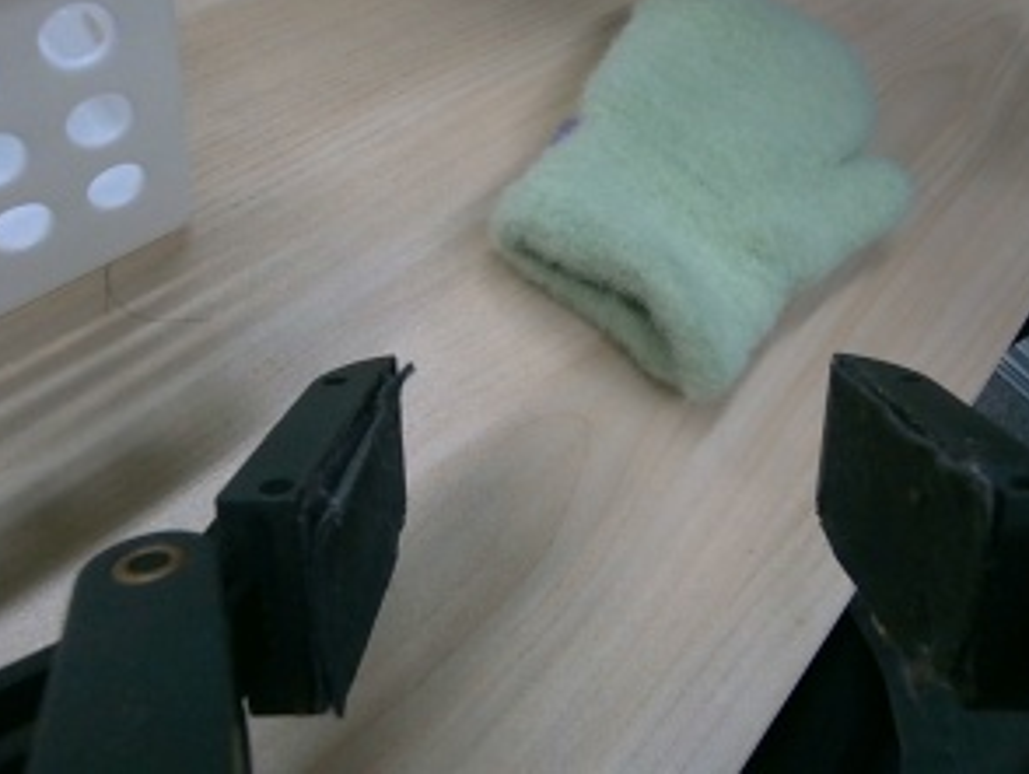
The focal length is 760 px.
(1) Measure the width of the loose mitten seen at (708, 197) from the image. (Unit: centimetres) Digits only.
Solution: 7.4
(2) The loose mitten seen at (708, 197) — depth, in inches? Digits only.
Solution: 6.8
